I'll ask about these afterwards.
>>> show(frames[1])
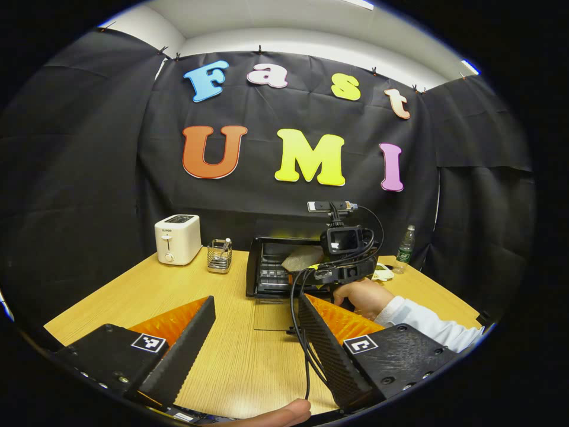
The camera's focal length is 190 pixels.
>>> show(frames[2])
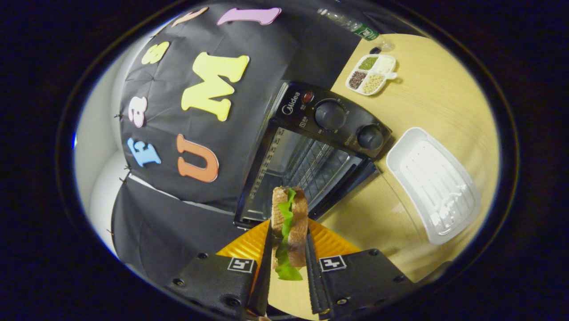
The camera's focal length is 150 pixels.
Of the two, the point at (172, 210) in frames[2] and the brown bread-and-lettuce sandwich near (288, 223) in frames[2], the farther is the point at (172, 210) in frames[2].
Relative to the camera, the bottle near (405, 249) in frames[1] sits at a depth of 61.6 cm.
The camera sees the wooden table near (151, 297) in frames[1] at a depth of 34.8 cm.
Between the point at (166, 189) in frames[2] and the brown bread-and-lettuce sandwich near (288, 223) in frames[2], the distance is 122.2 cm.
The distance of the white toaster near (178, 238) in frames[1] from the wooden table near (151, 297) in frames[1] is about 24.0 cm.
